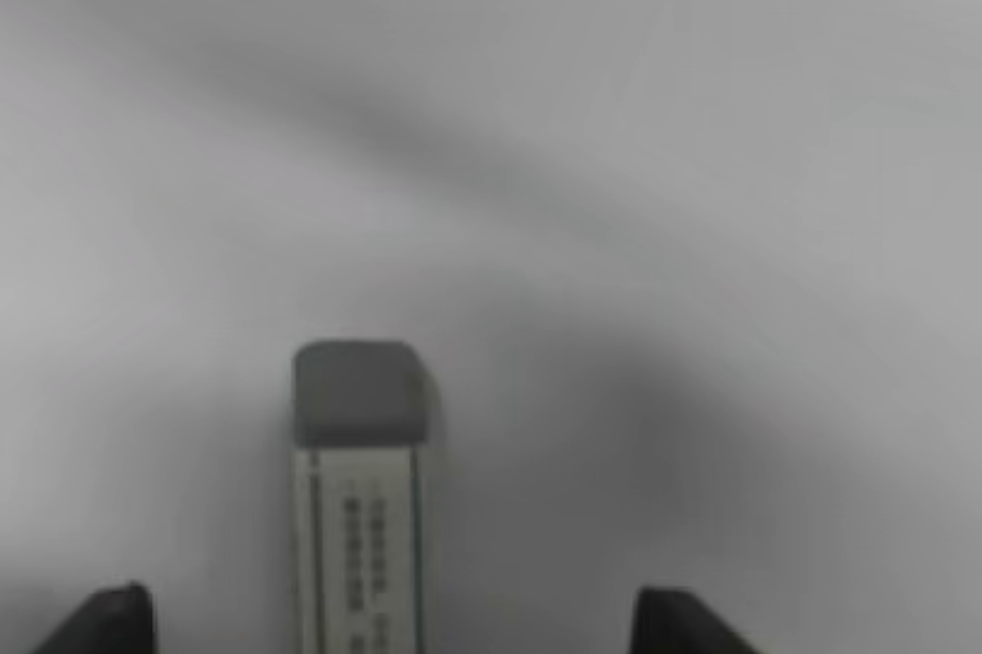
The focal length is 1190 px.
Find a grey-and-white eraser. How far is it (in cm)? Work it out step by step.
Position in the image: (360, 393)
Edge pixels: (300, 625), (423, 624)
Apparent size = sqrt((423 - 300)^2 + (625 - 624)^2) = 123 px
Real size ≈ 1.5 cm
Depth = focal length * real size / apparent size = 1190 * 1.5 / 123 = 14.5 cm
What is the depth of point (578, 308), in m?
0.150
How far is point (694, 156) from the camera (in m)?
0.150
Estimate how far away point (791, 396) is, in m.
0.155
